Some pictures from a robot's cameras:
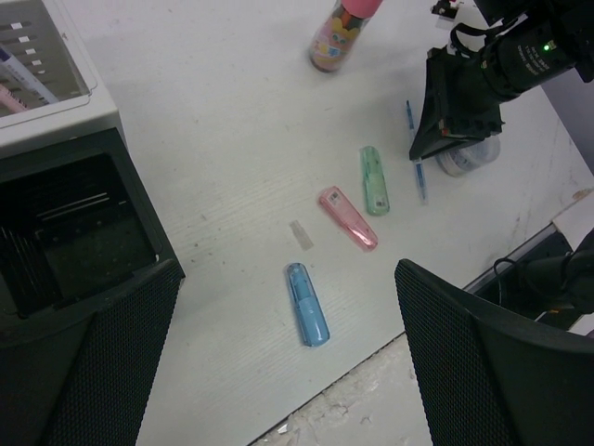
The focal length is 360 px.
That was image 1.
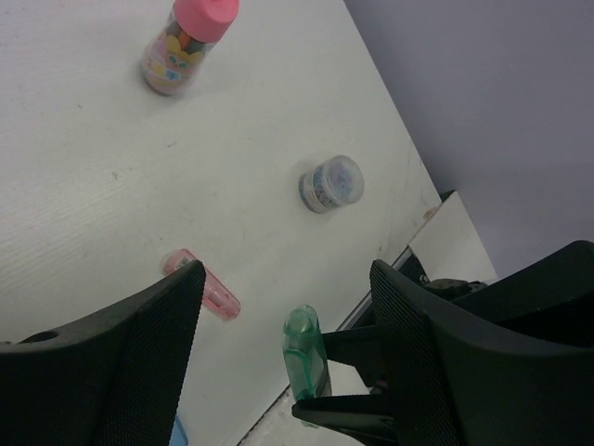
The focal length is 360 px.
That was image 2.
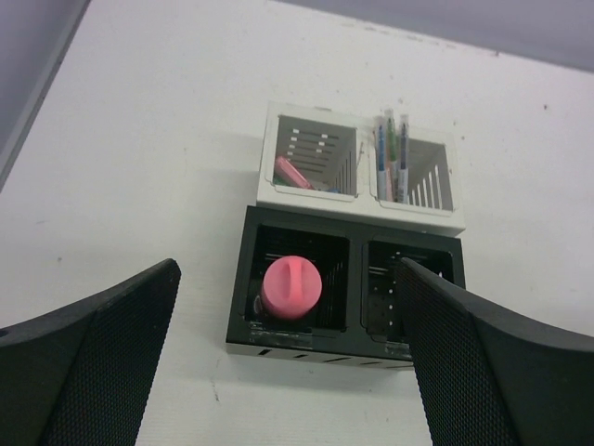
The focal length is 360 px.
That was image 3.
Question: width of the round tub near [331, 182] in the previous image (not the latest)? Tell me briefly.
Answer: Around 5.6 cm across.

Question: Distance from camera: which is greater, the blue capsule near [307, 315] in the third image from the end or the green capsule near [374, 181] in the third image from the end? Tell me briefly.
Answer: My answer is the green capsule.

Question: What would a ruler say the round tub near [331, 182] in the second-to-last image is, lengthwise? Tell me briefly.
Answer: Around 8.2 cm, longest side.

